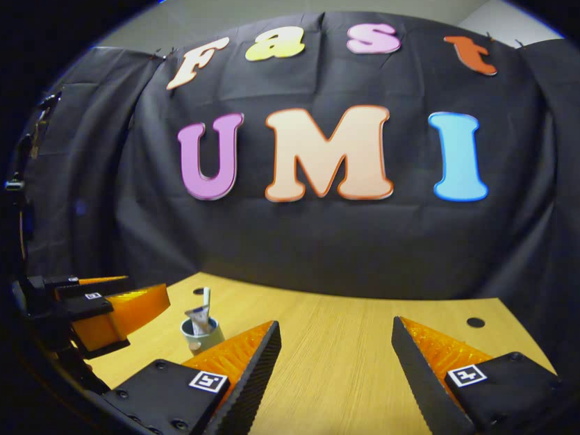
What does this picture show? A wide-angle view from a gripper with orange fingers over a wooden table, with a small container on the table, another orange-tipped gripper at the left, and colourful letters on a black curtain behind.
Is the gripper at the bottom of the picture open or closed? Open.
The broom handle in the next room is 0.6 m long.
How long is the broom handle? The broom handle is 0.6 m long.
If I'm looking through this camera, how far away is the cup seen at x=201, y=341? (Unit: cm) about 33.5 cm
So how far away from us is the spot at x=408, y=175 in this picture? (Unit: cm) about 54.9 cm
